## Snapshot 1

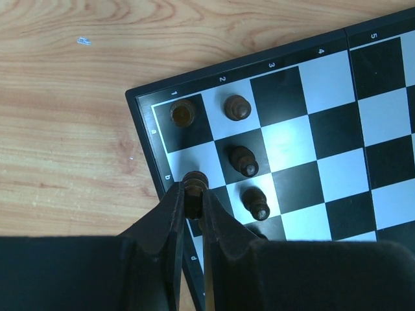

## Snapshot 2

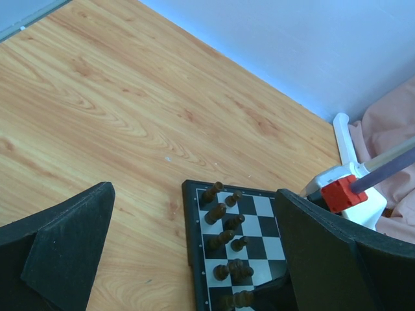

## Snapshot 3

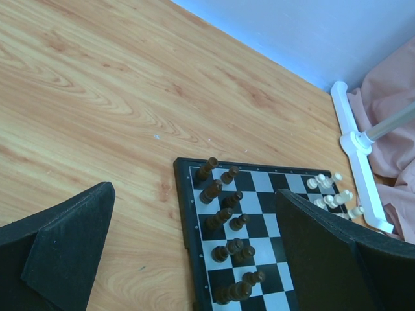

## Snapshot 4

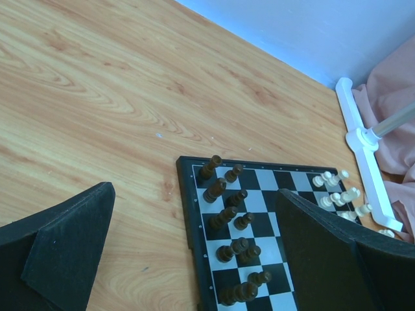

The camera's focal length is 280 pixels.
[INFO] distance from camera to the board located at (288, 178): 413 mm
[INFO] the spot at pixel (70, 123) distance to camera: 325 mm
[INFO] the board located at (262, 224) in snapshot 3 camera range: 361 mm
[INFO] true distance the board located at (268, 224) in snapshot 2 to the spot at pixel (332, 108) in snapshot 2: 428 mm
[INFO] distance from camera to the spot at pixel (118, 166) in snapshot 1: 201 mm
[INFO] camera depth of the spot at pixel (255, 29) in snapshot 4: 614 mm
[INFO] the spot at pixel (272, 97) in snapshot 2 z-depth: 649 mm
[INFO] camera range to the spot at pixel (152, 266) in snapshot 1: 48 mm
